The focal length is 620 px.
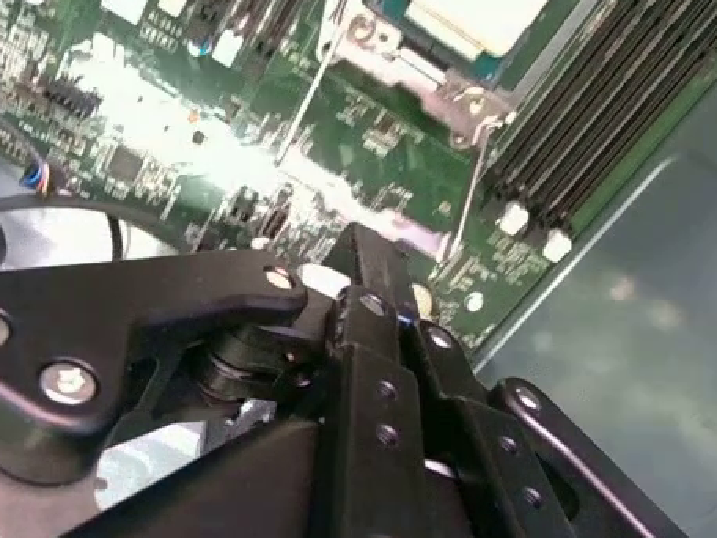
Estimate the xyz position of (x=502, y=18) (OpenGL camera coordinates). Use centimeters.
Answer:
(4.6, 8.1, -20.7)

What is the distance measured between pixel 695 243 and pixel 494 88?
0.270 ft

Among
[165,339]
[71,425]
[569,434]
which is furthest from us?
[569,434]

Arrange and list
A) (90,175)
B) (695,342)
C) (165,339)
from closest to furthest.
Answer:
(165,339), (695,342), (90,175)

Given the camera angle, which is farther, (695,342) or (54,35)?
(54,35)

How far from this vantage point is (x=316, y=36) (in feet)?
0.703

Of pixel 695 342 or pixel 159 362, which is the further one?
pixel 695 342

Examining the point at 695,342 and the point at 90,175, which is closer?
the point at 695,342

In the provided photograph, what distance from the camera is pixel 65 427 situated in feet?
0.203

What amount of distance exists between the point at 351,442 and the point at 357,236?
8.7 centimetres

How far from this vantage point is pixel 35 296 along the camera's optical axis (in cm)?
7.6

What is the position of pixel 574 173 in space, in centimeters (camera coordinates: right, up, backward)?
(8.0, 3.5, -23.8)

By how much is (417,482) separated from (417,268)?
18.3 centimetres

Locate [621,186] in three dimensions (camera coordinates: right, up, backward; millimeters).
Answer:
(99, 31, -242)

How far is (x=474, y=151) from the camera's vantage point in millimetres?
235

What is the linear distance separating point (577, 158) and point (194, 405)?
18.1 cm

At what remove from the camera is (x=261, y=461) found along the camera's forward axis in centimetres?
7.5

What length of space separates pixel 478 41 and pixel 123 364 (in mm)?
175

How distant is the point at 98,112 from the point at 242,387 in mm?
157

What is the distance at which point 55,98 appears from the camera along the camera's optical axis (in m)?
0.217

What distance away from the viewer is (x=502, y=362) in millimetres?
258

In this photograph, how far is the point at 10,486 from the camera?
0.062m

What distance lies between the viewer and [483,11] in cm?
20.6
